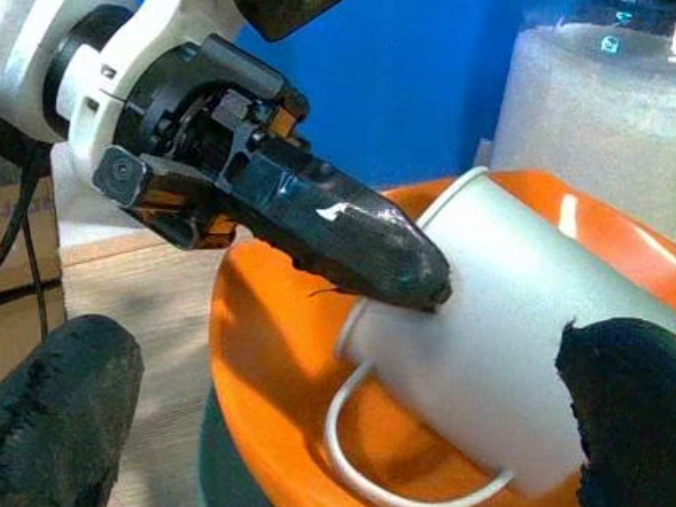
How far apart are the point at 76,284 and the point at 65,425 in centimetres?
26.3

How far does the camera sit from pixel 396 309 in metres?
0.190

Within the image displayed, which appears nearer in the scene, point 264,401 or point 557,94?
point 264,401

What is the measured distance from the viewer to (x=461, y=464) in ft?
0.728

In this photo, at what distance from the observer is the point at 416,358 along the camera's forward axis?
192 millimetres

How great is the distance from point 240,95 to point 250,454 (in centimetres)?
10.0

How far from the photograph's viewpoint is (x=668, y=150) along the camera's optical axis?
282 mm

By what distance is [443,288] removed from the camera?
17.2cm

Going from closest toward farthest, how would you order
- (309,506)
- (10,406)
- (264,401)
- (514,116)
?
1. (10,406)
2. (309,506)
3. (264,401)
4. (514,116)

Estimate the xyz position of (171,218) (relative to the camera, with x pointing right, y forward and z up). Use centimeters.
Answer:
(-4.5, 17.6, 1.0)

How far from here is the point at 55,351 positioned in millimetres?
79

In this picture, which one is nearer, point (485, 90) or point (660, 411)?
point (660, 411)

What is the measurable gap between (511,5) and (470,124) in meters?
0.065

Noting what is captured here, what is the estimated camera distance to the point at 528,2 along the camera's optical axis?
33.8 centimetres

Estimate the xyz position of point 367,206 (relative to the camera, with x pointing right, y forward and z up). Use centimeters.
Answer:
(0.7, 16.5, 1.2)

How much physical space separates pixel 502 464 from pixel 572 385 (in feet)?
0.341

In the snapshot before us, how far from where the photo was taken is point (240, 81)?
0.574ft

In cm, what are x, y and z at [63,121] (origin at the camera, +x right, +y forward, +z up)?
(-8.4, 19.8, 4.0)

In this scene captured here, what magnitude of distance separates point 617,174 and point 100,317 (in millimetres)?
257

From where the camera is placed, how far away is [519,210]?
19.7 centimetres

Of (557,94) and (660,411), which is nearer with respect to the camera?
(660,411)

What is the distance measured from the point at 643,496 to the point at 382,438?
0.514 ft

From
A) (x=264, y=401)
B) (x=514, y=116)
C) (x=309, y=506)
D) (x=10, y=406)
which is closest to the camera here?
(x=10, y=406)
